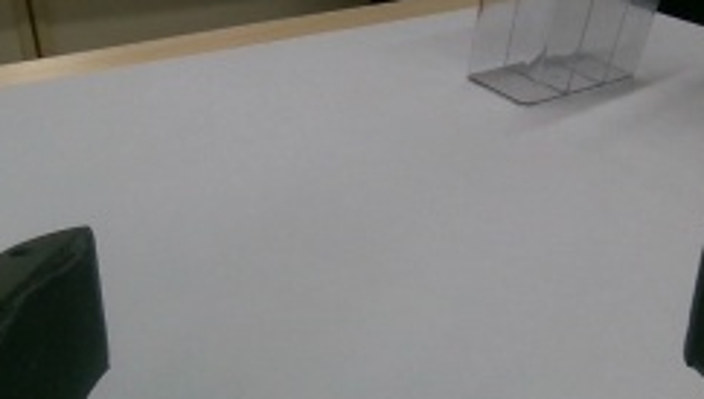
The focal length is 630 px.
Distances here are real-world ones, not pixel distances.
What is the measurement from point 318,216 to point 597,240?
0.131 m

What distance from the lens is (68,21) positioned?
143.2 centimetres

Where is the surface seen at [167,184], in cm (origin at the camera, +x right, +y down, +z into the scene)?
(-9.1, -0.7, 30.9)

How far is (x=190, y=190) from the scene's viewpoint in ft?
1.007

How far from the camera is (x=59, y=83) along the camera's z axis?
396 mm

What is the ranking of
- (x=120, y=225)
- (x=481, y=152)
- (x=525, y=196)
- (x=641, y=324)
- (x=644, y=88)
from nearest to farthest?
(x=641, y=324), (x=120, y=225), (x=525, y=196), (x=481, y=152), (x=644, y=88)

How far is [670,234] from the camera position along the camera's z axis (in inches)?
12.14

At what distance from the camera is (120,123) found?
35.9cm

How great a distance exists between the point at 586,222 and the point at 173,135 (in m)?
0.224

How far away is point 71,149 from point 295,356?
18.6 cm

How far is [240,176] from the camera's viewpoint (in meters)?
0.321

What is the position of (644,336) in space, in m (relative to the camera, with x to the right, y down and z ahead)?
(0.113, 0.053, 0.247)

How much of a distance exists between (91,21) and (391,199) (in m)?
1.378

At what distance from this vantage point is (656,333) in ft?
0.816

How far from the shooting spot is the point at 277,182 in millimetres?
319

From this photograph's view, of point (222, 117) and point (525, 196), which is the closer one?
point (525, 196)

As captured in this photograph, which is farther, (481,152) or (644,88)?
(644,88)

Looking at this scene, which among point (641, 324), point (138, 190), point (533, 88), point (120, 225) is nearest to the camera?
point (641, 324)

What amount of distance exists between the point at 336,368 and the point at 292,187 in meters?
0.119

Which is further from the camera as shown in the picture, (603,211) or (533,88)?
(533,88)

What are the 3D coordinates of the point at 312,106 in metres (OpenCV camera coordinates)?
(-0.025, -0.059, 0.399)

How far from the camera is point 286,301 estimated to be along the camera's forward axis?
0.809 ft

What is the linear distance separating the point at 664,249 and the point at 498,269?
86 millimetres
